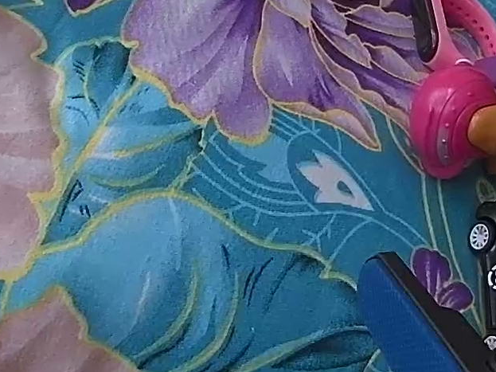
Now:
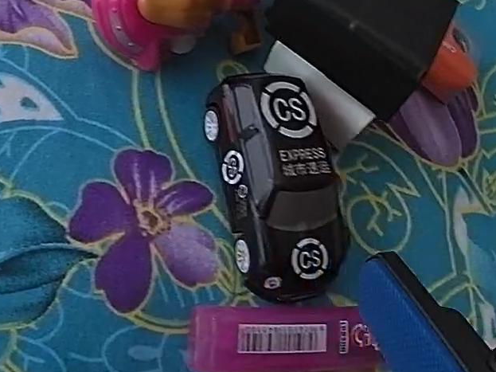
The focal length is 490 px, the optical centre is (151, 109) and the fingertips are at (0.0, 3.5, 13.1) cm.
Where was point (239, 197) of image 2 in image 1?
out of view
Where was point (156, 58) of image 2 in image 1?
[455, 172]
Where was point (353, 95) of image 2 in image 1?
out of view
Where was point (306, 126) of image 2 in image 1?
out of view
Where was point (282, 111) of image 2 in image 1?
out of view
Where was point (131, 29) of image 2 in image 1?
[453, 146]
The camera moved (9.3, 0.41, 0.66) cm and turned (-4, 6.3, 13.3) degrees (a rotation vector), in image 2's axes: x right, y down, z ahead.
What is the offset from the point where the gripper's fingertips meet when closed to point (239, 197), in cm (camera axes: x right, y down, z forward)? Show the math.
Same point in image 1: out of view, so can't triangulate
Depth by eye ≈ 13.9 cm
Right of the camera = (x - centre x) · depth / focal length = (239 - 151) · 13.9 / 490 = 2.5 cm
Down from the camera = (y - centre y) · depth / focal length = (197 - 109) · 13.9 / 490 = 2.5 cm
From the fingertips = (right, down, depth) - fingertips = (2.5, 2.5, 13.9) - (0.0, 3.5, 13.1) = (2.5, -1.0, 0.8) cm
Between the fingers? maybe
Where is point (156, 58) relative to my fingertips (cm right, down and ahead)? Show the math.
Same point in image 1: (455, 172)
Lens distortion: too large to triangulate
Depth by eye ≈ 15.6 cm
Right of the camera = (x - centre x) · depth / focal length = (156 - 151) · 15.6 / 490 = 0.2 cm
Down from the camera = (y - centre y) · depth / focal length = (58 - 109) · 15.6 / 490 = -1.6 cm
From the fingertips = (right, down, depth) - fingertips = (0.2, -1.6, 15.6) - (0.0, 3.5, 13.1) = (0.2, -5.1, 2.5) cm
Between the fingers? no
